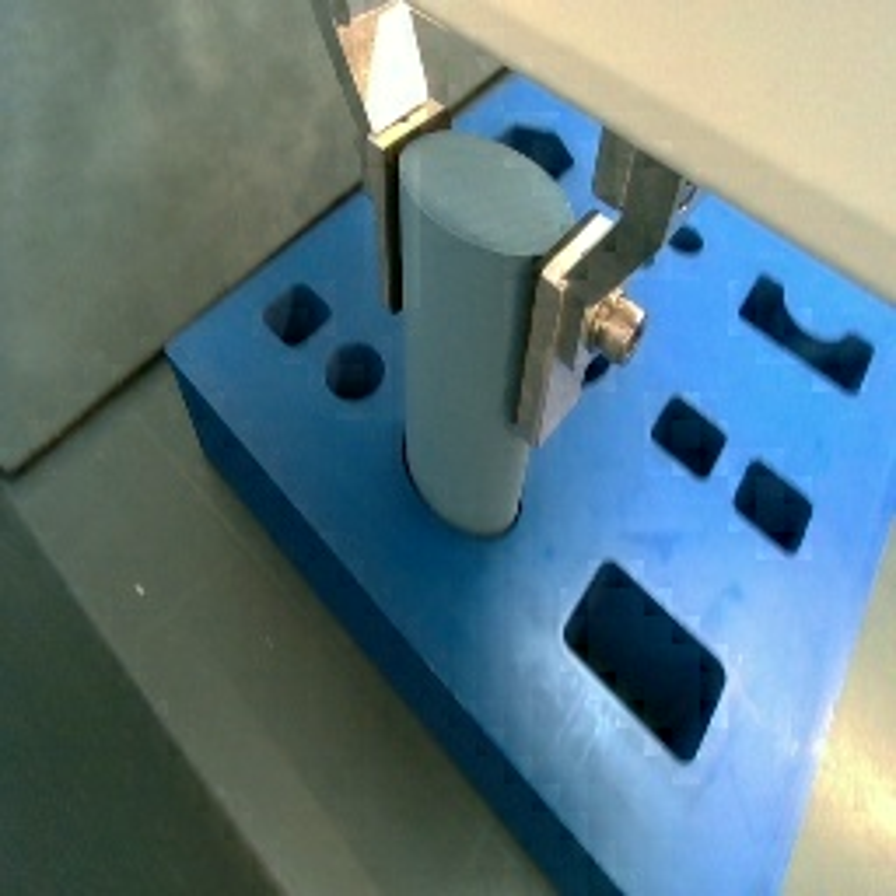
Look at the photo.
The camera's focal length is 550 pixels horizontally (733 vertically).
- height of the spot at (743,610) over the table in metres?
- It's 0.048 metres up.
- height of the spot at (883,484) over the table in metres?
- Its height is 0.048 metres.
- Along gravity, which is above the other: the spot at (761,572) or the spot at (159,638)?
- The spot at (761,572) is higher.
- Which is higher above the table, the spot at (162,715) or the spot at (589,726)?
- The spot at (589,726) is higher.
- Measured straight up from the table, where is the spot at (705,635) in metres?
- Its height is 0.049 metres.
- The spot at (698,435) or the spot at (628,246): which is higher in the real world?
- It's the spot at (628,246).
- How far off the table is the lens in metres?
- It's 0.207 metres up.
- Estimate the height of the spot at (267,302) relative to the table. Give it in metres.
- Its height is 0.048 metres.
